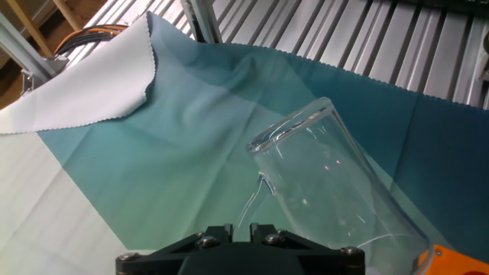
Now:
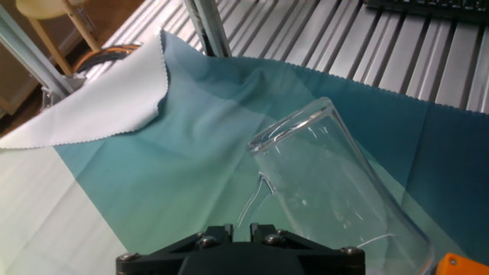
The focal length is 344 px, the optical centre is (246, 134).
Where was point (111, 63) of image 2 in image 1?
[95, 44]
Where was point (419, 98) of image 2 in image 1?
[408, 88]
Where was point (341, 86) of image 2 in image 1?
[332, 75]
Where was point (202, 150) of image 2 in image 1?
[192, 139]
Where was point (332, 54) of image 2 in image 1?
[324, 40]
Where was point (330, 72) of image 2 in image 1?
[321, 61]
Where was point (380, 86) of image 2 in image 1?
[370, 76]
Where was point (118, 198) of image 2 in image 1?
[108, 186]
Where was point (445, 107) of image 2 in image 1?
[432, 98]
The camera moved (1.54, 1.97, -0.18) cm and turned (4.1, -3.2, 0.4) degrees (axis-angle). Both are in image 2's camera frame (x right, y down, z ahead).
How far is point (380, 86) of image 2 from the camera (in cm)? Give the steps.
In image 1: (370, 76)
Lens distortion: small
Corrected for the turn = (370, 76) rotated by (-4.1, 3.2, -0.4) degrees = (391, 99)
Disparity in y = 99 - 86 = 13 px
Pixels from centre = 99 - 134 = -35 px
Depth = (focal length * move down - pixels from centre * move ahead) / disparity = (344 * 1.97 - (-35) * (-0.18)) / 13 = (677.68 - 6.3) / 13 = 671.38 / 13 = 51.6 cm
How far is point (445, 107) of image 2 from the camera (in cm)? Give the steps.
In image 1: (432, 98)
Lens distortion: small
Corrected for the turn = (432, 98) rotated by (-4.1, 3.2, -0.4) degrees = (456, 121)
Disparity in y = 121 - 107 = 14 px
Pixels from centre = 121 - 134 = -13 px
Depth = (focal length * move down - pixels from centre * move ahead) / disparity = (344 * 1.97 - (-13) * (-0.18)) / 14 = (677.68 - 2.34) / 14 = 675.34 / 14 = 48.2 cm
